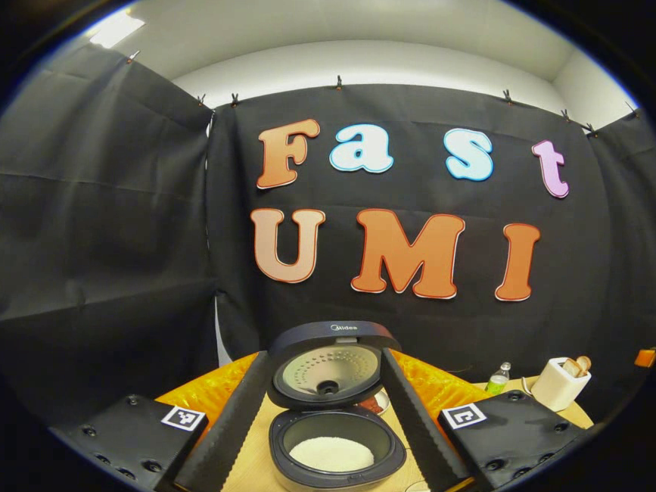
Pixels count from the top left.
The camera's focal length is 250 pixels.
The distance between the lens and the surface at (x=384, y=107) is 772 millimetres.
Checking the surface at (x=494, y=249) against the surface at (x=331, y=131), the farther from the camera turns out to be the surface at (x=331, y=131).
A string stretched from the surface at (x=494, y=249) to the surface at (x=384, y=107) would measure 701 millimetres.
